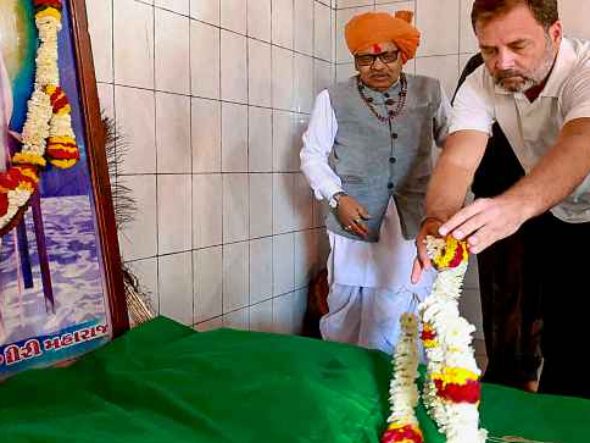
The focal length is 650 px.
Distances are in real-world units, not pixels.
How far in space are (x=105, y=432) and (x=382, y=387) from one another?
0.56 metres

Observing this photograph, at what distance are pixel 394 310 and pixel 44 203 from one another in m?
1.59

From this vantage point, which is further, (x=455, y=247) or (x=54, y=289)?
(x=54, y=289)

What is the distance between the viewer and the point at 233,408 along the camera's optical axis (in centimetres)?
111

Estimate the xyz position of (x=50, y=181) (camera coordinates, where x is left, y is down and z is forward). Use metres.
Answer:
(0.64, -0.11, 1.65)

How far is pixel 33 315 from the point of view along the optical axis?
157 centimetres

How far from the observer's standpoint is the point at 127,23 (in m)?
2.02

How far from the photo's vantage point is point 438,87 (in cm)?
276

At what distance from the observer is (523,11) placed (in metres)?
1.66

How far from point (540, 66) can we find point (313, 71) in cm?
167

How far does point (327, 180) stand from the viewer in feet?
8.73

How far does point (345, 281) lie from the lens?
9.15ft

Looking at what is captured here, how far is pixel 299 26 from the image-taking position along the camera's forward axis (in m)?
3.16

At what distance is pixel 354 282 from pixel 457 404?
1.62 m

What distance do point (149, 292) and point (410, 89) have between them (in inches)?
54.2

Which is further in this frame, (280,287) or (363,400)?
(280,287)

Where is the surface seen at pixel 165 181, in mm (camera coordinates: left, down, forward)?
(454, -141, 2226)

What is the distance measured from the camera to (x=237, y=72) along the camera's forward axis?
8.67 feet

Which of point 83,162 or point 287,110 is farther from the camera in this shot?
point 287,110

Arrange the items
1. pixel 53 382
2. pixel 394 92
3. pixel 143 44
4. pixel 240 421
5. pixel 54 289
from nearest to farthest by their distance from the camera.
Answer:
pixel 240 421
pixel 53 382
pixel 54 289
pixel 143 44
pixel 394 92

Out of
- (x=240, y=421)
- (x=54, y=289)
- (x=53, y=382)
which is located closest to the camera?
(x=240, y=421)

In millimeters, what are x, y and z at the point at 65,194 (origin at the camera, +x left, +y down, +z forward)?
(615, -72, 1689)

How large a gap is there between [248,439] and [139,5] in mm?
1542
